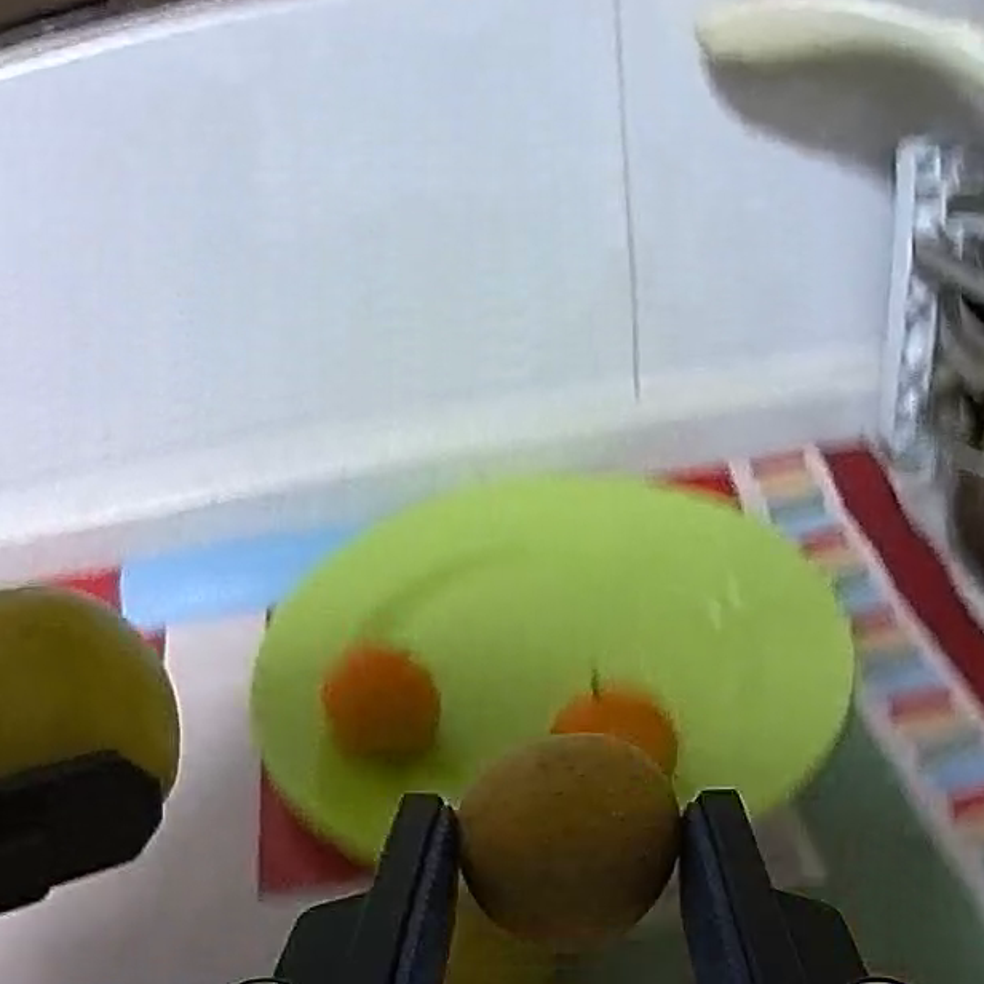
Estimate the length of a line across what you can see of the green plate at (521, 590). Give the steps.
Physical size ≈ 22.1 cm
Edge pixels: (251, 696), (846, 620)
Apparent size = √((846 − 251)² + (696 − 620)²) = 600 px
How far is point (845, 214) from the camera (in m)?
0.431
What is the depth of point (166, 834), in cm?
31.6
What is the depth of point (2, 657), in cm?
13.6
